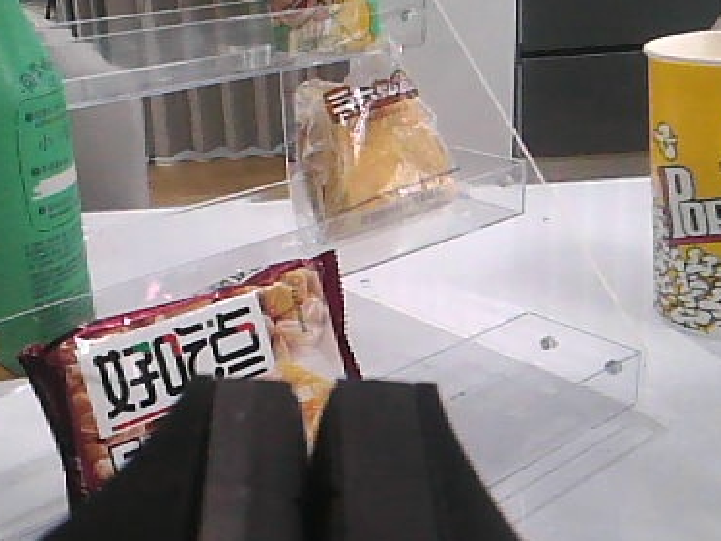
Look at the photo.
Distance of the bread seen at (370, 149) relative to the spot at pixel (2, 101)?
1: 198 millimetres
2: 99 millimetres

1

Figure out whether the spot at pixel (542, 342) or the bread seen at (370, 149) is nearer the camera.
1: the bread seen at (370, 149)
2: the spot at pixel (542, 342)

1

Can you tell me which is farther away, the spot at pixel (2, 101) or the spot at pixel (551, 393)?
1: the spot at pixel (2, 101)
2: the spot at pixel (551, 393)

2

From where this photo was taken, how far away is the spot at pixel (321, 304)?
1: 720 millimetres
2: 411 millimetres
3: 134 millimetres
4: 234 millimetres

2

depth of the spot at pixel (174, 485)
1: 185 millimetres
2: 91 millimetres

2

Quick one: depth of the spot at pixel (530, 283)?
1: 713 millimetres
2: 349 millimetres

1

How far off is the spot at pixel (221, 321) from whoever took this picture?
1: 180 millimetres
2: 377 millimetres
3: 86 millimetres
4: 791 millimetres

2

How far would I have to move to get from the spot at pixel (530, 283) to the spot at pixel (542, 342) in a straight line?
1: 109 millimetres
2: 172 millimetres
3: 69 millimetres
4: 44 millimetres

1

